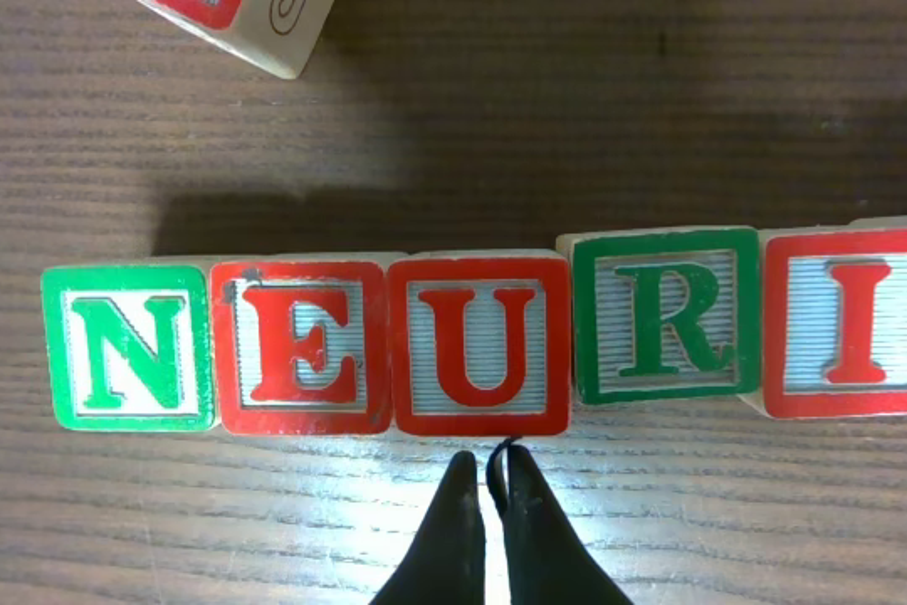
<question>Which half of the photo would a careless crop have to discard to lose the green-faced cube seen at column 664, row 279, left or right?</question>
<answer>right</answer>
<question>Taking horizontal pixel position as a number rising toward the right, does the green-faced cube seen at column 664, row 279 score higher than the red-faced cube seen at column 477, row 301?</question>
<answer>yes</answer>
